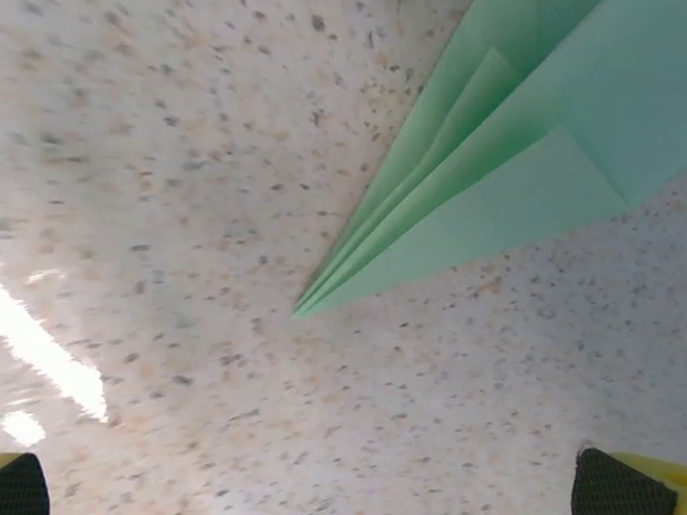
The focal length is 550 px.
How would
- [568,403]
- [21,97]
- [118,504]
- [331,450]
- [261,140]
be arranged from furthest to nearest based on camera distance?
1. [568,403]
2. [331,450]
3. [118,504]
4. [261,140]
5. [21,97]

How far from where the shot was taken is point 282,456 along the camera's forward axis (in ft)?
0.63

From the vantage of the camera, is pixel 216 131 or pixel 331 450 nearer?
pixel 216 131

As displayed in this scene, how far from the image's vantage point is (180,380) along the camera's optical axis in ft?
0.55

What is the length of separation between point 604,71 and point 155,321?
14.2 cm

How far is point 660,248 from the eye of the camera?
0.726 feet

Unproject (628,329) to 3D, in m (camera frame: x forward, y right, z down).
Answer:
(0.231, 0.116, 0.030)

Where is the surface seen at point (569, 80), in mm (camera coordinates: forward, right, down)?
(149, 59, -46)

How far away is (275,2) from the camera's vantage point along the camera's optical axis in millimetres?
142

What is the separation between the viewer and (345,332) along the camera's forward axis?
18.3 cm

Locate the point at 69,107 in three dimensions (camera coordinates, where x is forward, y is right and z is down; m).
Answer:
(0.132, -0.068, -0.037)

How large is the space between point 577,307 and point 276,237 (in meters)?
0.12

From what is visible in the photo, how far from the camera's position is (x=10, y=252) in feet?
0.45

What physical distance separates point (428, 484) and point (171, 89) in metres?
0.18

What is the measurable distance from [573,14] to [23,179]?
164 mm

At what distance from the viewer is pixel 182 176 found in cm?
14.8

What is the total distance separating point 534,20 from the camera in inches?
6.64

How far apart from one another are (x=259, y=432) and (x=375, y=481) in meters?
0.06

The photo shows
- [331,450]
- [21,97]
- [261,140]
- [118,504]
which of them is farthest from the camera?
[331,450]

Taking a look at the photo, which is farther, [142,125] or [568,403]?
[568,403]

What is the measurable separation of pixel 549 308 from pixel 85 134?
0.17 metres

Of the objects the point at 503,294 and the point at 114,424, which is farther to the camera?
the point at 503,294

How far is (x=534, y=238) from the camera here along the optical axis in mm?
197
